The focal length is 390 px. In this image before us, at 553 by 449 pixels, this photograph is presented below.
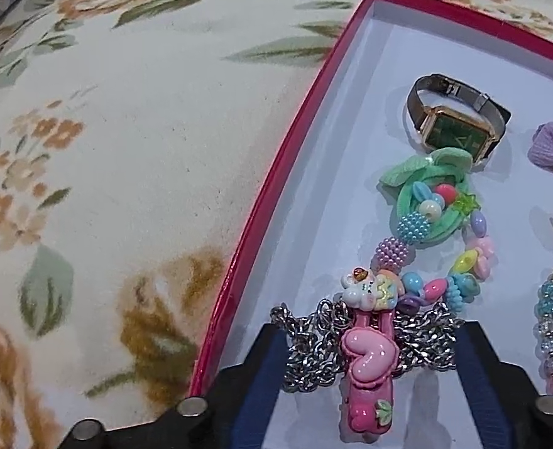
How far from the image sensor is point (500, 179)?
0.179 metres

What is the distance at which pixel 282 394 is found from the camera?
0.436ft

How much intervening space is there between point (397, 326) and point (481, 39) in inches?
8.96

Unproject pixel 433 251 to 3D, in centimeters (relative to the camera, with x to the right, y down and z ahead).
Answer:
(6.8, 1.2, 16.0)

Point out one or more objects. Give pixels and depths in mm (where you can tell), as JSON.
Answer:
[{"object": "colourful bead string", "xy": [433, 230]}, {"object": "pink heart hair clip", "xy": [367, 375], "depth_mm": 120}, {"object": "red-rimmed white tray", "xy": [296, 142], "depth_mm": 165}, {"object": "silver chain", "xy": [420, 346]}, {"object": "green-faced watch", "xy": [456, 120], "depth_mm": 169}]

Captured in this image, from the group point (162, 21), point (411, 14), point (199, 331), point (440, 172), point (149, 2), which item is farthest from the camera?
point (149, 2)

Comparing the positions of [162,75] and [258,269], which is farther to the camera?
[162,75]

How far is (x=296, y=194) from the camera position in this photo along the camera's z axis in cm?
17.4

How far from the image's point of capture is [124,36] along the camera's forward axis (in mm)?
293

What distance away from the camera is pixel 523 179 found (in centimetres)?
17.9

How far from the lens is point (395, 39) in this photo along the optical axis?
242mm

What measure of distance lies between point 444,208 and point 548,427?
0.121 meters

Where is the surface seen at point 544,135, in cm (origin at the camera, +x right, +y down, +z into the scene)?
(15.2, -5.4, 18.1)

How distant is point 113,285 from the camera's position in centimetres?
17.3

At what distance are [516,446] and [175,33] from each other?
331 mm

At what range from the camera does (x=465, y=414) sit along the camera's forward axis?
0.123 meters

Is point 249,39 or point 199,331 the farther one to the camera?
point 249,39

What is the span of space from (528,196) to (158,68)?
0.256m
